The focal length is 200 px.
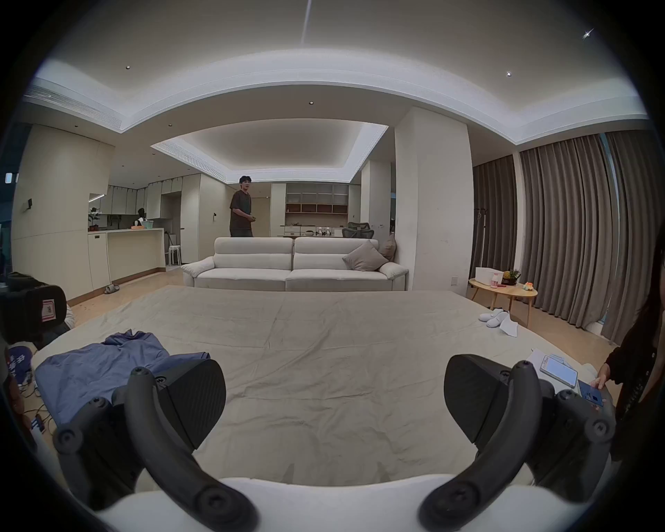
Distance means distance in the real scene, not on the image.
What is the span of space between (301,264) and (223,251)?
1146 millimetres

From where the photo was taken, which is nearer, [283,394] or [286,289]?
[283,394]

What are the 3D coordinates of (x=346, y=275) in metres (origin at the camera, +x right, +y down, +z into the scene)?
(0.150, 0.104, 2.142)

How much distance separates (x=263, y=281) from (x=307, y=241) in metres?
0.846

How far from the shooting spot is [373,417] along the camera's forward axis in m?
0.311

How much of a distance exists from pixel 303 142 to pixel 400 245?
2.810 meters

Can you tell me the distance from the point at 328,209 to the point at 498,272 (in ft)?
16.860

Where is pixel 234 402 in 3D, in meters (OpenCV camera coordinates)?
(-0.209, 0.289, 0.321)

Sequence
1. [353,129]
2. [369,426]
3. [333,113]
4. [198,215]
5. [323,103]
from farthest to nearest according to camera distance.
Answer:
1. [198,215]
2. [353,129]
3. [333,113]
4. [323,103]
5. [369,426]

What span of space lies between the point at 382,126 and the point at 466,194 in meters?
1.574

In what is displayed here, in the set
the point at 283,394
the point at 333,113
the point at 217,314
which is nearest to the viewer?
the point at 283,394

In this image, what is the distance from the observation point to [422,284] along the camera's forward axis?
6.445ft

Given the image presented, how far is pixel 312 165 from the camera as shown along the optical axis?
4.812 m

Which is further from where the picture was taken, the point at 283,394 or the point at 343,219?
the point at 343,219

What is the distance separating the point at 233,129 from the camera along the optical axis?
2561 mm

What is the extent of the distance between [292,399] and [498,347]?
665 mm

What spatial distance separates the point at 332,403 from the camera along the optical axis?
0.354 metres

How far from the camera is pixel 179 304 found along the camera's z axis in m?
0.774

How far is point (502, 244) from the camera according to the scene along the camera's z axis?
100.41 inches

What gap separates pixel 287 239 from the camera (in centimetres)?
266.2

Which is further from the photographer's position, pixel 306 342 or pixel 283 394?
pixel 306 342

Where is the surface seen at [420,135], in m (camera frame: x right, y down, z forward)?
(0.953, -1.412, 1.688)

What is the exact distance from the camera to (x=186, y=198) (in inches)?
156.89
